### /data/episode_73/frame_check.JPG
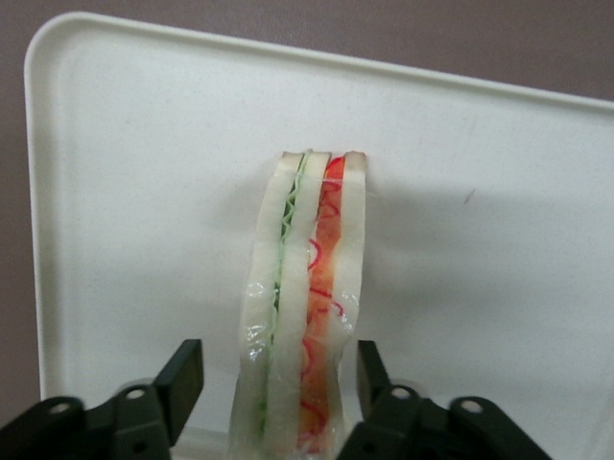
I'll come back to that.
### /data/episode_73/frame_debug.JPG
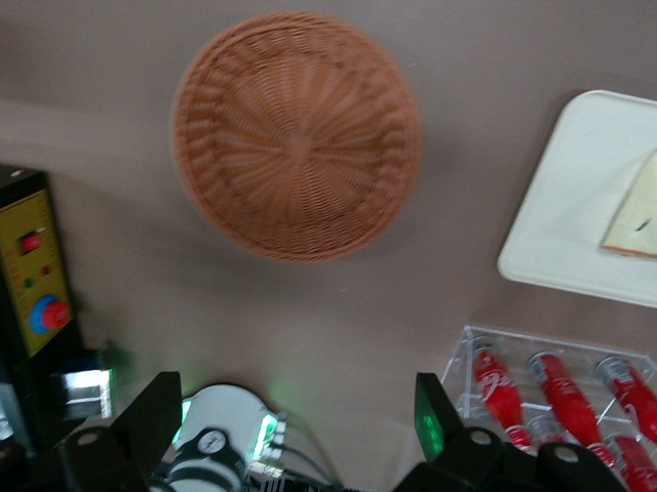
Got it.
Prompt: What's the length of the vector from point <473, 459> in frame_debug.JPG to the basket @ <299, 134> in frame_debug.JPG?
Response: 0.461 metres

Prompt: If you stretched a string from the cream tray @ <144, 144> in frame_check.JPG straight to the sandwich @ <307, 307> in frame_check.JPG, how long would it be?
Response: 0.132 metres

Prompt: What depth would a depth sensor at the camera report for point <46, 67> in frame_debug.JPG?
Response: 0.498 metres

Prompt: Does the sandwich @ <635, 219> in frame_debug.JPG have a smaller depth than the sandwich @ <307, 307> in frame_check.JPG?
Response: No

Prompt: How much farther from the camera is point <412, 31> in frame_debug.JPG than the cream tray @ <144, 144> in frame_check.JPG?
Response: 0.249 metres

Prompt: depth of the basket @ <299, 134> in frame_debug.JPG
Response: 0.506 metres

